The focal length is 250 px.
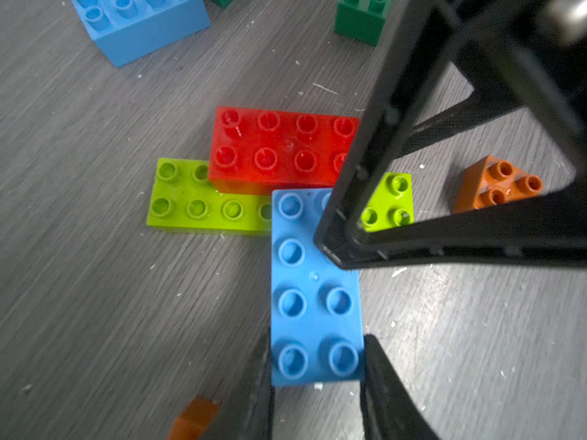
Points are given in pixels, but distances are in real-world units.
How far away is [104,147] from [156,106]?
0.035 m

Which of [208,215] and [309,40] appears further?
[309,40]

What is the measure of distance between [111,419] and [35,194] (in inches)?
4.38

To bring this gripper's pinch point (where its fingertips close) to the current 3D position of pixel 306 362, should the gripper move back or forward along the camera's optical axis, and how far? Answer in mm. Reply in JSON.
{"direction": "back", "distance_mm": 19}

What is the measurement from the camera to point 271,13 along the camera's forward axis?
16.6 centimetres

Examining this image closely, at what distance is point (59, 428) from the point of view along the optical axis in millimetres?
119

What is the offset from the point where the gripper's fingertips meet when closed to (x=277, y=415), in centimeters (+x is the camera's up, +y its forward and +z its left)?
(-3.8, 2.2, 1.5)

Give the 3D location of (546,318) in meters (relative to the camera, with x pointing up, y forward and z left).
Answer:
(-0.052, 0.127, -0.141)

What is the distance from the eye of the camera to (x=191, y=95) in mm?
152

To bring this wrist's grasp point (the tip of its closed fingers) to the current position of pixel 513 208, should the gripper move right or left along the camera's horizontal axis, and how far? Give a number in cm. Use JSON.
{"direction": "right", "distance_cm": 3.5}

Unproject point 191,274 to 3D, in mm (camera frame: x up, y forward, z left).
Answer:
(-26, 132, 51)

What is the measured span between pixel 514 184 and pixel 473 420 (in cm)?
11.5

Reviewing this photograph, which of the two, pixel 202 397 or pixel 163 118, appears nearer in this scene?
pixel 202 397

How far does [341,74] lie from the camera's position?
0.157 meters

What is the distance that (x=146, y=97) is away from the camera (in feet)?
0.499

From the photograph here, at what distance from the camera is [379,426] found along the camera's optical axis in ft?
0.198

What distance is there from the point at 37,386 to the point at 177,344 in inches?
2.34

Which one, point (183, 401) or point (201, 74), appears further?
point (201, 74)

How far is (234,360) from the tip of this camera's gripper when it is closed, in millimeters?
48

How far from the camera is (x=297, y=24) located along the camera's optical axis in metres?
0.165

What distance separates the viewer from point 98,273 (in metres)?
0.132

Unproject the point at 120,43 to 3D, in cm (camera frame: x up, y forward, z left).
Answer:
(9.4, 14.5, 9.7)

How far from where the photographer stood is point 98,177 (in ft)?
0.466

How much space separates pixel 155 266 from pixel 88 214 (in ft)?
0.148

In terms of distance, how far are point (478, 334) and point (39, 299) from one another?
22.1cm
